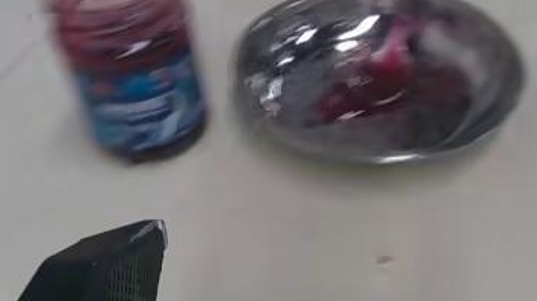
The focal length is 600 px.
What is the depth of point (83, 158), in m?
0.273
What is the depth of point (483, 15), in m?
0.292
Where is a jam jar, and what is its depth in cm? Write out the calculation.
Position in the image: (112, 0)
Edge pixels: (73, 72), (190, 33)
Span in pixels = √((190 − 73)² + (72 − 33)²) = 123 px
Real span ≈ 4.9 cm
Depth = focal length × real span / span in pixels = 600 × 4.9 / 123 = 23.9 cm
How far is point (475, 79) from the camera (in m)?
0.292
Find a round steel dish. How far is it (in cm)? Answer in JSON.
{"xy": [300, 46], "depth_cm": 30.2}
